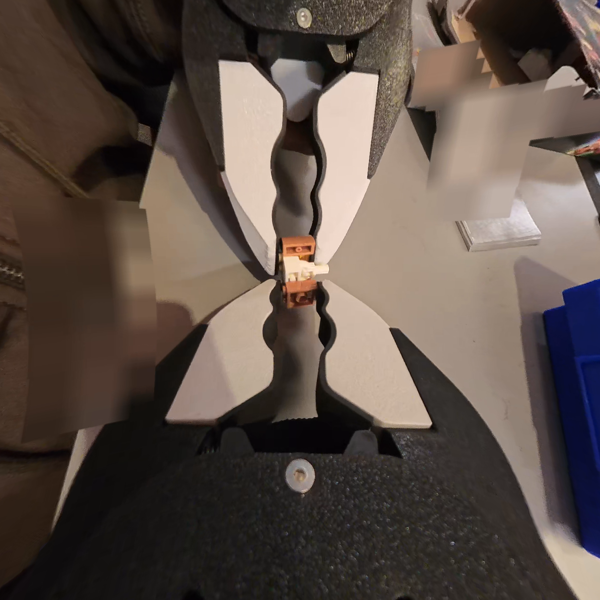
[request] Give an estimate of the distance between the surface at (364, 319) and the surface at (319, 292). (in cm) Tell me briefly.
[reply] The 3D distance between the surface at (364, 319) and the surface at (319, 292) comes to 2.8 cm.
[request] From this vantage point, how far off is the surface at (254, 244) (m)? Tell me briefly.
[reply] Measured from the camera, the surface at (254, 244) is 0.133 m away.
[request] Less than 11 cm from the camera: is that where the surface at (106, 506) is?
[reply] yes
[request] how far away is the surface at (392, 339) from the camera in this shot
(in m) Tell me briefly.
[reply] From where the picture was taken, the surface at (392, 339) is about 0.090 m away.
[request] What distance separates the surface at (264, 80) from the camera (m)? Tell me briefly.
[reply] The z-distance from the camera to the surface at (264, 80) is 0.106 m.
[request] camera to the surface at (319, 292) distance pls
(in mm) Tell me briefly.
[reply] The surface at (319, 292) lies at roughly 120 mm from the camera.
